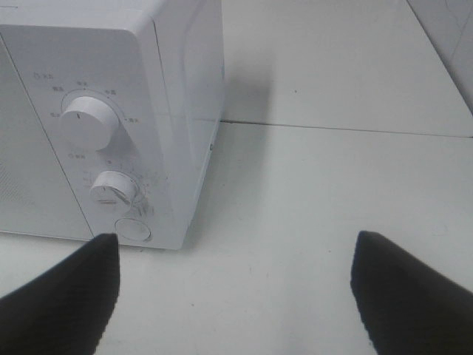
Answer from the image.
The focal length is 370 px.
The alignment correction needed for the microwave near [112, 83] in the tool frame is 81 millimetres left and 33 millimetres up.
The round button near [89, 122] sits 256 millimetres from the camera.
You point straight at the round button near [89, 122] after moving 98 millimetres left and 7 millimetres up.
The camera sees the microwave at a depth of 252 millimetres.
